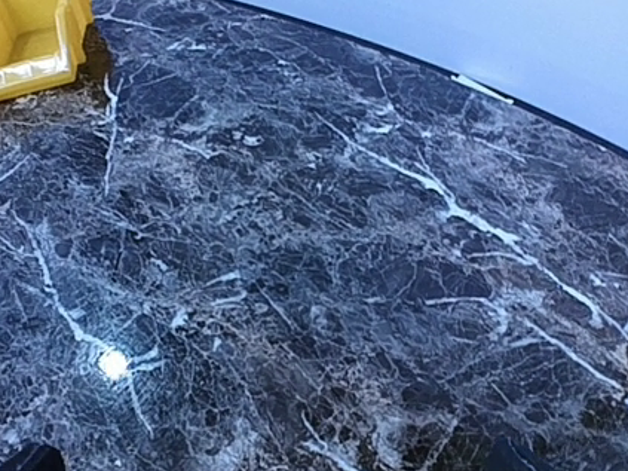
lens-to-surface at (555, 115) distance: 0.454 m
the surface at (555, 115) / the surface at (376, 208) distance: 0.234 m
Euclidean distance the surface at (487, 234) to the surface at (308, 138): 0.161 m
